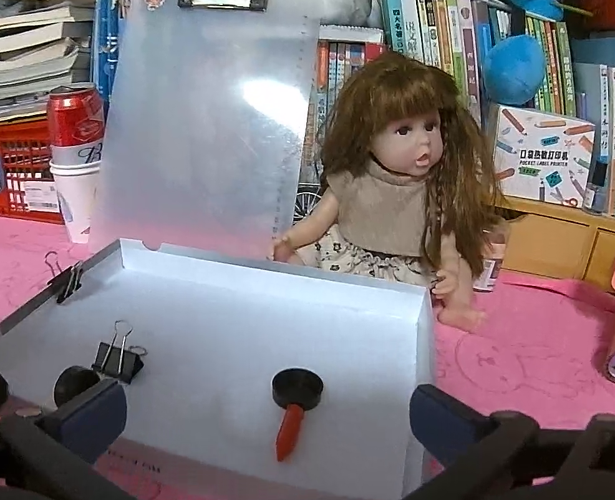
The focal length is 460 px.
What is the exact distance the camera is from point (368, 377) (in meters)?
0.324

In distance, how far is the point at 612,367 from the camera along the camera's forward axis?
1.076 feet

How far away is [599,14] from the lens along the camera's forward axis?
1.468 ft

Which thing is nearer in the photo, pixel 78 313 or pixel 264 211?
pixel 78 313

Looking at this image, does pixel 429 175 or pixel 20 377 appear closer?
pixel 20 377

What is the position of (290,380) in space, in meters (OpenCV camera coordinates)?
(-0.011, 0.086, 0.301)

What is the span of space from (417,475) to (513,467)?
16.6 cm

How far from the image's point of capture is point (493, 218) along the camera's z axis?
0.440 m

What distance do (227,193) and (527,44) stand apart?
360 millimetres

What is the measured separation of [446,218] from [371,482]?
0.840 ft

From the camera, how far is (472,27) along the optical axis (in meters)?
0.473

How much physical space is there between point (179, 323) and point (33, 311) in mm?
122

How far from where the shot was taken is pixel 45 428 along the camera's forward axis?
7.9cm

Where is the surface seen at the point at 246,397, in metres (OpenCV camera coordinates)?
(-0.040, 0.097, 0.296)

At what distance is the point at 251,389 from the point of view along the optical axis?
305 millimetres

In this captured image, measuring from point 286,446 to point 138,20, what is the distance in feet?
1.549

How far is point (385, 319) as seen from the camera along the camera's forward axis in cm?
39.4

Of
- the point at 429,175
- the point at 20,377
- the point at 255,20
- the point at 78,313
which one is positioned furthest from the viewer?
the point at 255,20

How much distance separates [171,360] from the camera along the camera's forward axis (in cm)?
32.2

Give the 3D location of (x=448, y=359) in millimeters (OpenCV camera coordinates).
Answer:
(114, 86, 356)

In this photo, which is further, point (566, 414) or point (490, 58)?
point (490, 58)

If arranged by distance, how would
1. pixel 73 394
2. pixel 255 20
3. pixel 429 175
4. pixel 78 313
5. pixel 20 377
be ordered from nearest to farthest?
pixel 73 394, pixel 20 377, pixel 78 313, pixel 429 175, pixel 255 20

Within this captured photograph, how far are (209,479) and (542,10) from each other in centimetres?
59.1
